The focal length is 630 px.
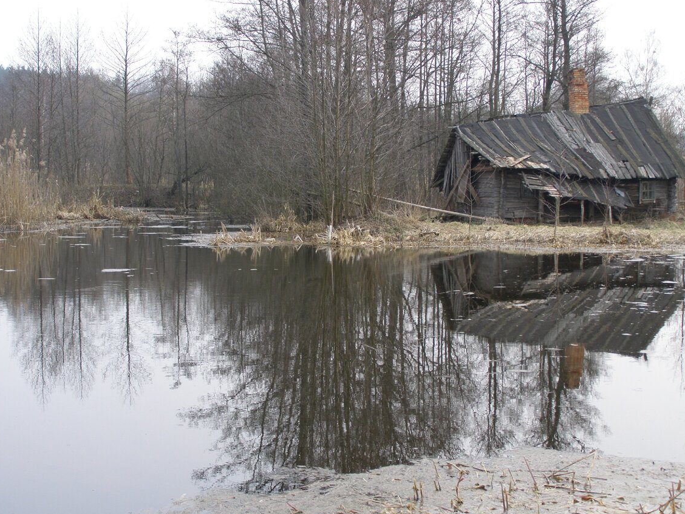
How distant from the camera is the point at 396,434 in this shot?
4677 mm

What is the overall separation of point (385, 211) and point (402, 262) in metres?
7.96

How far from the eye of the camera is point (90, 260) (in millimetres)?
15711

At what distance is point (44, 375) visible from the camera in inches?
247

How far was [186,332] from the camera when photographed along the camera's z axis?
319 inches

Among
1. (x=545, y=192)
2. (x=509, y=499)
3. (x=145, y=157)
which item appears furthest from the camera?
(x=145, y=157)

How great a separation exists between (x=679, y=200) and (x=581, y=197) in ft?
29.0

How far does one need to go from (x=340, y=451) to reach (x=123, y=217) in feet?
100

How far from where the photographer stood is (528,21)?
33.4 metres

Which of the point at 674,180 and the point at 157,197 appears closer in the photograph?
the point at 674,180

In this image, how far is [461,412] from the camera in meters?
5.13

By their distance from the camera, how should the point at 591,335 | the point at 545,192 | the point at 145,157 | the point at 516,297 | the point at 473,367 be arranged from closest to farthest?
the point at 473,367
the point at 591,335
the point at 516,297
the point at 545,192
the point at 145,157

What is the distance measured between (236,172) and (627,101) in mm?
18926

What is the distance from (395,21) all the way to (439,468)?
2578cm

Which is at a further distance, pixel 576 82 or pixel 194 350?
pixel 576 82

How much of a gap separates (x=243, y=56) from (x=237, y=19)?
12.5 ft

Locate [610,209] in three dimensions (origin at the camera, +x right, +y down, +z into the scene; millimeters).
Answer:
(10411, -1851, 24194)

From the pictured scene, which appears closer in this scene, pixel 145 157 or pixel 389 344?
pixel 389 344

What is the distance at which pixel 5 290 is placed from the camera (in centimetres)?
1097

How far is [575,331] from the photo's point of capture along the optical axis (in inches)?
310

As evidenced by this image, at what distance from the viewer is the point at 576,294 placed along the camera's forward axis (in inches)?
417

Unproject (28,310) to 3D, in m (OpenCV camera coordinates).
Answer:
(-4.62, 0.79, 9.26)

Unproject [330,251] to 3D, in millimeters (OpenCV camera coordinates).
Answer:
(-370, -154, 18692)
